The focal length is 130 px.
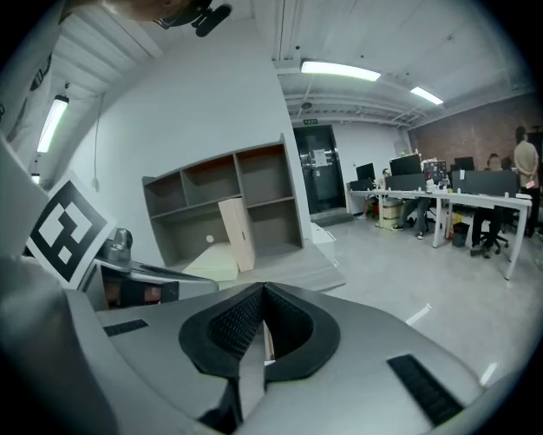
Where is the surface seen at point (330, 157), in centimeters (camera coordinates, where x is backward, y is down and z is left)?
(-300.8, -151.5, -151.3)

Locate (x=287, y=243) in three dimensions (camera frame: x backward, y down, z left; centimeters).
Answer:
(-76.8, 15.5, -9.5)

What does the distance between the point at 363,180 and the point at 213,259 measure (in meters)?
3.061

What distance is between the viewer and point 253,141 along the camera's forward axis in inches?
27.23

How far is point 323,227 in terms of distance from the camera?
3007mm

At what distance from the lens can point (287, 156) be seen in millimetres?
592

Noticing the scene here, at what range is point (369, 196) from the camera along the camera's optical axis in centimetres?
284.1

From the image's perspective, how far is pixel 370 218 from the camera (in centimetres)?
278.6

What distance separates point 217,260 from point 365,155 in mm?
4119

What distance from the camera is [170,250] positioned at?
73.9 centimetres

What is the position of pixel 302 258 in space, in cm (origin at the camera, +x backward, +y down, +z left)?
(-57.6, 18.6, -14.0)

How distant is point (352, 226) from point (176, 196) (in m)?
3.103

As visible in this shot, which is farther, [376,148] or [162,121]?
[376,148]

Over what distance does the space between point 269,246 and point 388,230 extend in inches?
97.77

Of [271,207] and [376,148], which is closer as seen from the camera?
[271,207]

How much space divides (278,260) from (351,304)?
555 mm

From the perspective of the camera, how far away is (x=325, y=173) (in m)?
3.081

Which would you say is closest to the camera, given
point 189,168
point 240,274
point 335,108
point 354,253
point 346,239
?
point 240,274

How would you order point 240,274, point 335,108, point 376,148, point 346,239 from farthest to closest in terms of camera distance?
1. point 376,148
2. point 335,108
3. point 346,239
4. point 240,274

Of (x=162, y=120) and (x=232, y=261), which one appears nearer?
(x=232, y=261)

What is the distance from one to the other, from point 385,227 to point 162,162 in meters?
3.310

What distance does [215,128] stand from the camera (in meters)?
0.667

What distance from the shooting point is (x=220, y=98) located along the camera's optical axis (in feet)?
2.068
